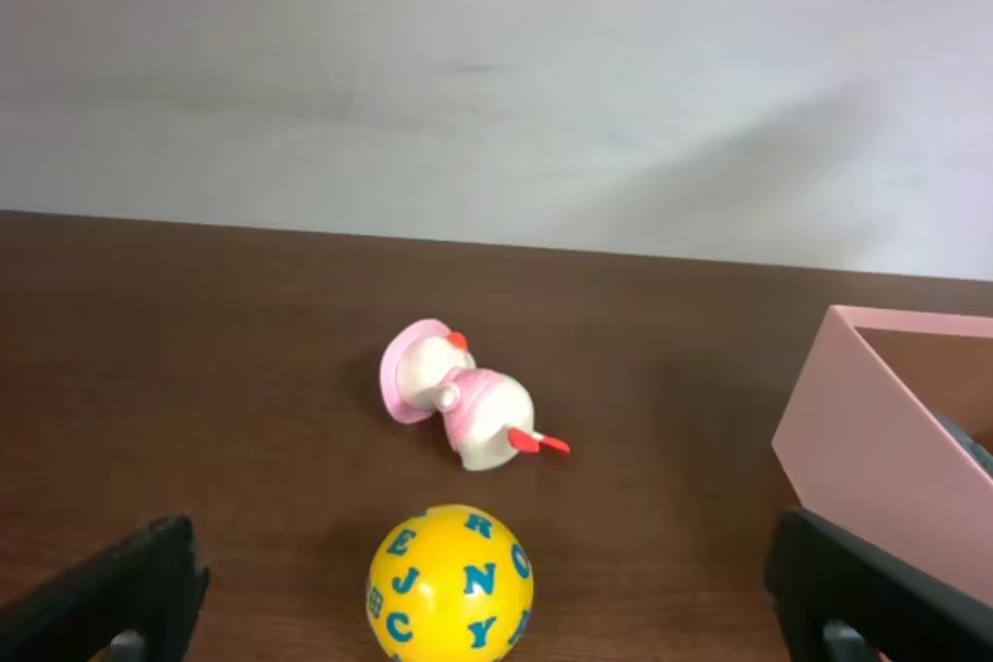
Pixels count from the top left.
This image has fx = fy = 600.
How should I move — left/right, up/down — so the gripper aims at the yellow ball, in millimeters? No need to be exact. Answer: You'd go 15 millimeters to the left and 106 millimeters down.
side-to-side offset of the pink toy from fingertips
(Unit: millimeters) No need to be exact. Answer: 33 millimeters to the left, roughly.
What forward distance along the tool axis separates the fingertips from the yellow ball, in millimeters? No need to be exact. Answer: 85 millimeters from the fingertips.
